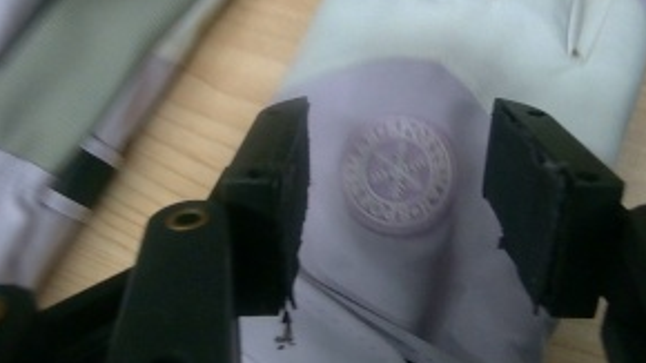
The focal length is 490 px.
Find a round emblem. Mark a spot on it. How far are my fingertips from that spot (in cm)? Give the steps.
Where the fingertips would meet: at (389, 145), depth ≈ 11.2 cm
Round emblem: at (399, 159), depth ≈ 14.1 cm
Ahead = object depth − fingertip depth = 14.1 − 11.2 = 2.9 cm
Right of the fingertips ≈ 0.5 cm
Down from the fingertips ≈ 0.6 cm
Distance = √(ahead² + right² + down²) = √(2.9² + 0.5² + 0.6²) = 3.0 cm
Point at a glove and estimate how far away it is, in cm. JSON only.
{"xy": [23, 83], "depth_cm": 16.6}
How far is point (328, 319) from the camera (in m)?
0.125
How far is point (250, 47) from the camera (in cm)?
19.8
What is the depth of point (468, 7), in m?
0.169
